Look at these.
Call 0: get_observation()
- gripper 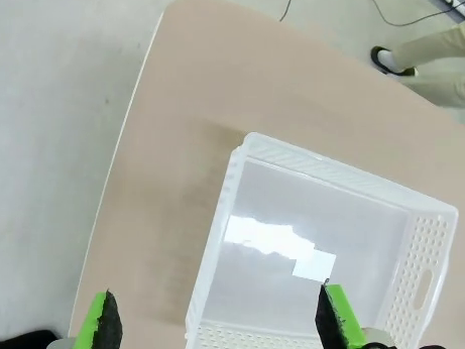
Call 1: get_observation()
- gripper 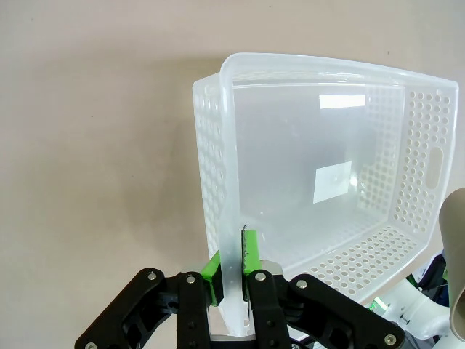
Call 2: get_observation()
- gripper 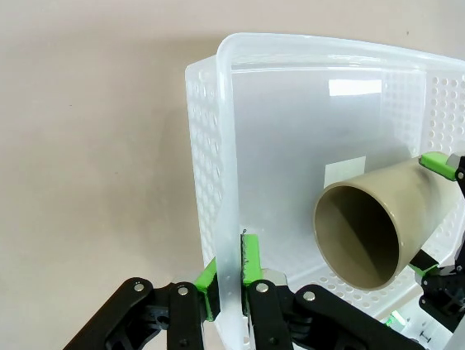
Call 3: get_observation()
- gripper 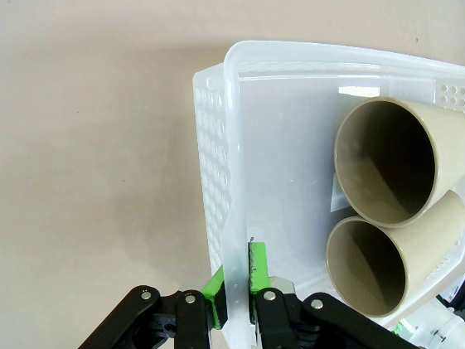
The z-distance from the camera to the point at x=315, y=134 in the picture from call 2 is 22.4 centimeters.
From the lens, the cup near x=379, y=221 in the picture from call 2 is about 24.6 centimeters away.
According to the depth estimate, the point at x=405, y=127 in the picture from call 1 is 27.1 centimeters from the camera.
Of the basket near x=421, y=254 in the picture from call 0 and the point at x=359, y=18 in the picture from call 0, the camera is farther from the point at x=359, y=18 in the picture from call 0.
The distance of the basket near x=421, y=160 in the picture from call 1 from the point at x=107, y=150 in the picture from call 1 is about 32.8 centimeters.
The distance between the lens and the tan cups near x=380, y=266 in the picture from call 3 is 23.2 centimeters.
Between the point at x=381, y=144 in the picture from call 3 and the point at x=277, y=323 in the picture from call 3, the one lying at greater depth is the point at x=381, y=144 in the picture from call 3.
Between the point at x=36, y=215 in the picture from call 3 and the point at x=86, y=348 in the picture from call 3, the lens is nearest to the point at x=86, y=348 in the picture from call 3.
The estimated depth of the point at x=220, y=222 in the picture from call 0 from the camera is 30.8 centimeters.
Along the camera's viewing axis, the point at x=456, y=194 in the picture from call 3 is 23.4 centimeters out.
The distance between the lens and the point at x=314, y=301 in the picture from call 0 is 41.2 centimeters.
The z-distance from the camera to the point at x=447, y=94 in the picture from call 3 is 24.8 centimeters.
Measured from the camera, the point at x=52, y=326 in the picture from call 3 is 19.8 centimeters away.
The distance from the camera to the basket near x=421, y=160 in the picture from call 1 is 25.9 centimeters.
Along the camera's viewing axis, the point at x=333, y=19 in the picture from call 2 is 20.7 centimeters out.
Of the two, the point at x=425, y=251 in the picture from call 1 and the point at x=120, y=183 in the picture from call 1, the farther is the point at x=425, y=251 in the picture from call 1.
